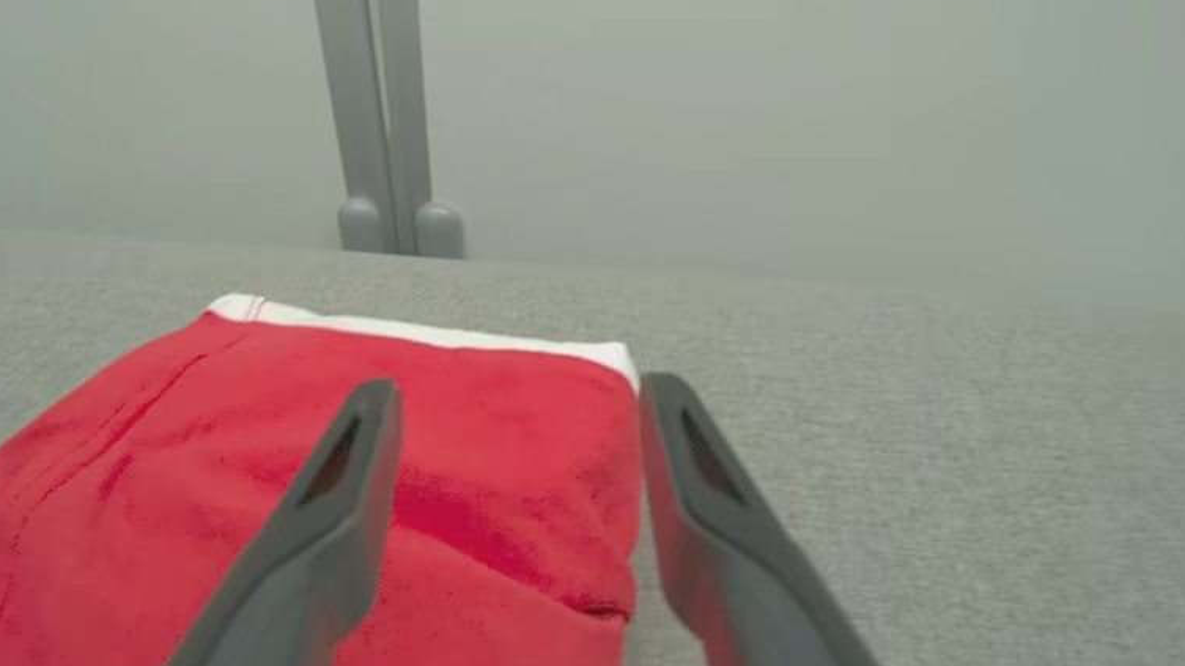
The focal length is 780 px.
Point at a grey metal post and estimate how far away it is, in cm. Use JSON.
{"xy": [353, 11], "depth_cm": 56.5}
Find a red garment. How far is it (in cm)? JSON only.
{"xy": [142, 622], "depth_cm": 15.7}
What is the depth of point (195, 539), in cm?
17.3
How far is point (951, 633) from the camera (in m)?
0.204
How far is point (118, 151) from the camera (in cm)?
68.1
